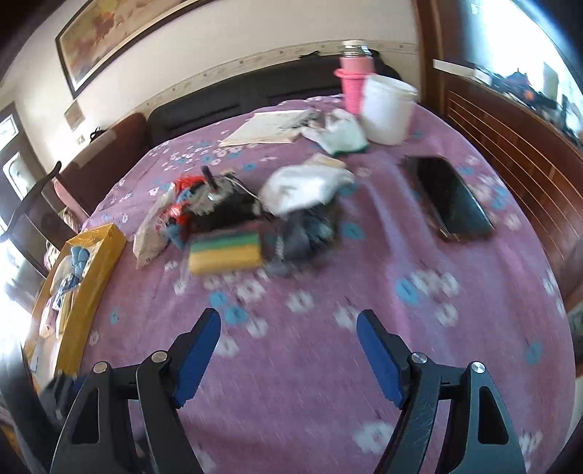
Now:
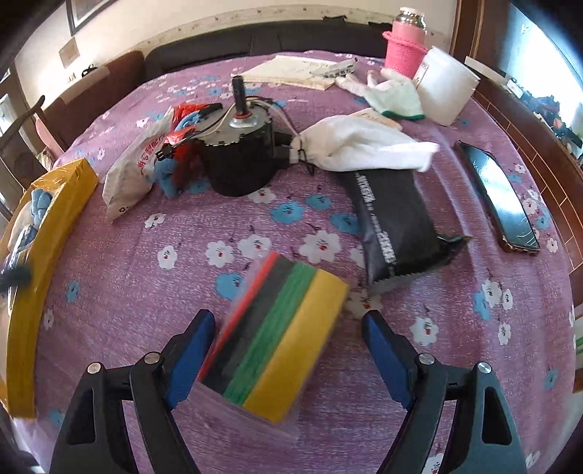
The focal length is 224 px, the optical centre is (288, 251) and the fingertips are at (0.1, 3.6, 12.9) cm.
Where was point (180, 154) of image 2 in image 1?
[182, 221]
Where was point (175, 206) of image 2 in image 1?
[184, 254]
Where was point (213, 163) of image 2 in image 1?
[203, 225]
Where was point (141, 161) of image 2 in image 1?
[157, 225]
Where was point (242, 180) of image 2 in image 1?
[225, 231]
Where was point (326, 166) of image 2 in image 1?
[275, 212]
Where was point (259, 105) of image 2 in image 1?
[226, 179]
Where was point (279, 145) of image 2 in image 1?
[246, 202]
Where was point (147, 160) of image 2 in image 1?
[161, 224]
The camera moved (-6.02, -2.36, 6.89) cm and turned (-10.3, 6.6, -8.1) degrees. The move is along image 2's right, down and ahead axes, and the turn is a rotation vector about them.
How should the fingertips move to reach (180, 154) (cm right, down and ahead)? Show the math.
Match in image 1: (182, 221)
Lens distortion: large, but it has little effect on this depth
Corrected for the turn = (182, 221) rotated by (10.3, -6.6, 8.1) degrees = (151, 156)
Parallax in x = 151 - 180 = -29 px
Pixels from centre = 151 - 288 = -137 px
Depth = (focal length * move right - pixels from centre * move ahead) / parallax = (224 * (-6.02) - (-137) * 6.89) / (-29) = (-1348.48 - (-943.93)) / (-29) = -404.55 / (-29) = 14.0 cm
Right of the camera ~ -7.9 cm
Down from the camera ~ -7.2 cm
From the fingertips = (right, down, depth) - fingertips = (-7.9, -7.2, 14.0) - (0.1, 3.6, 12.9) = (-8.0, -10.8, 1.1) cm
Between the fingers? no
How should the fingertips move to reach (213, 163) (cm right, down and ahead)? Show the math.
Match in image 1: (203, 225)
Lens distortion: small
Corrected for the turn = (203, 225) rotated by (10.3, -6.6, 8.1) degrees = (175, 165)
Parallax in x = 175 - 213 = -38 px
Pixels from centre = 175 - 288 = -113 px
Depth = (focal length * move right - pixels from centre * move ahead) / parallax = (224 * (-6.02) - (-113) * 6.89) / (-38) = (-1348.48 - (-778.57)) / (-38) = -569.91 / (-38) = 15.0 cm
Right of the camera ~ -5.5 cm
Down from the camera ~ -6.4 cm
From the fingertips = (right, down, depth) - fingertips = (-5.5, -6.4, 15.0) - (0.1, 3.6, 12.9) = (-5.6, -10.0, 2.1) cm
Between the fingers? no
